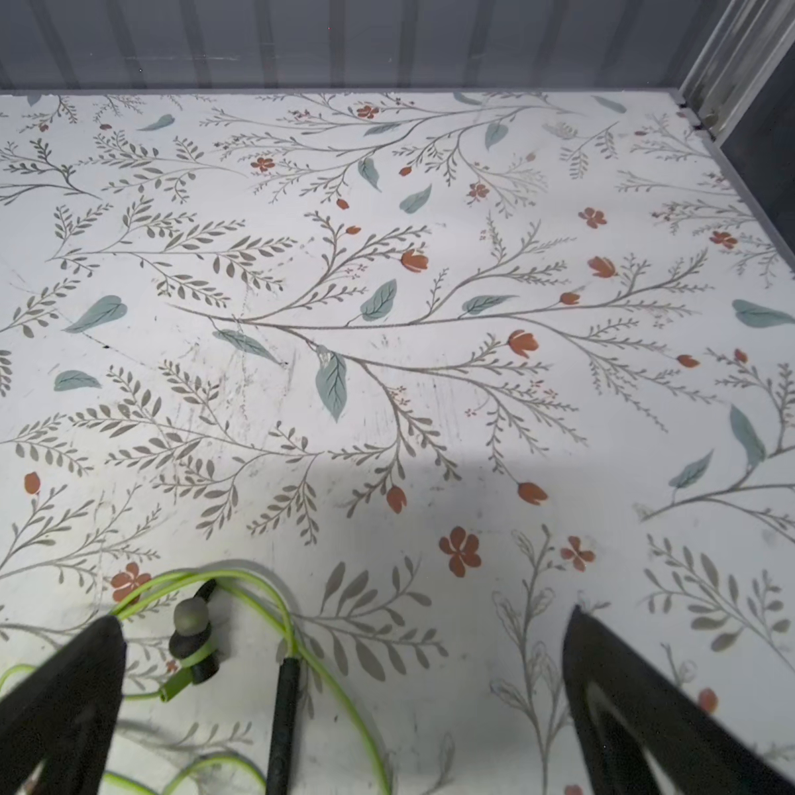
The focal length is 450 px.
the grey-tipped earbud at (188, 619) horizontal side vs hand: Left.
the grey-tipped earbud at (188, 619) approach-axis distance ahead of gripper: 4 cm.
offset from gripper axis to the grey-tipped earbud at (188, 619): Left 5 cm, down 4 cm.
